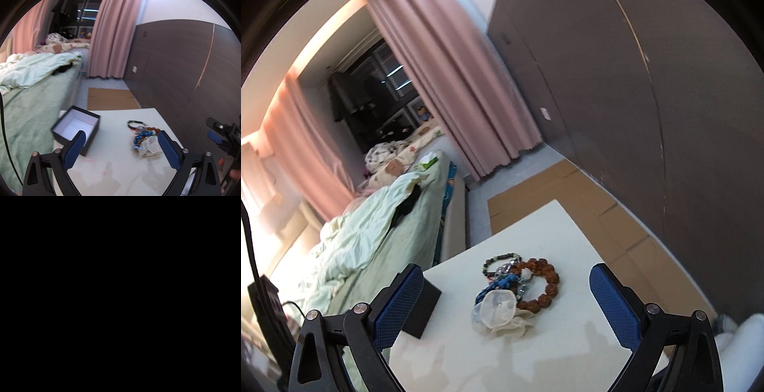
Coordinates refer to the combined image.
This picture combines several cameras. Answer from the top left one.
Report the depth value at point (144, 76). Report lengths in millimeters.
1142mm or so.

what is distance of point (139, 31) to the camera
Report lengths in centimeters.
It's 116.5cm away.

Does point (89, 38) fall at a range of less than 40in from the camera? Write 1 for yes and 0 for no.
0

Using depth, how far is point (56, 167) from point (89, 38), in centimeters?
255.8cm

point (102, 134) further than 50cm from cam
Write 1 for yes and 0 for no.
0

